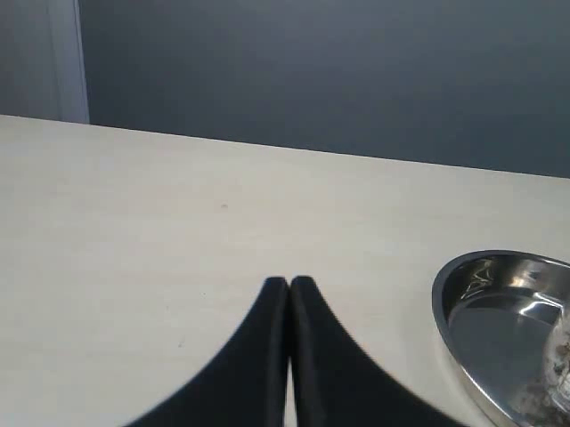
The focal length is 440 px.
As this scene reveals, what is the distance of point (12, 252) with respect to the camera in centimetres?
41.2

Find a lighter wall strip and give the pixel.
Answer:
(64, 59)

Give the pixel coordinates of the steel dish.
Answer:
[459,283]

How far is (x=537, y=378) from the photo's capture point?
0.366 m
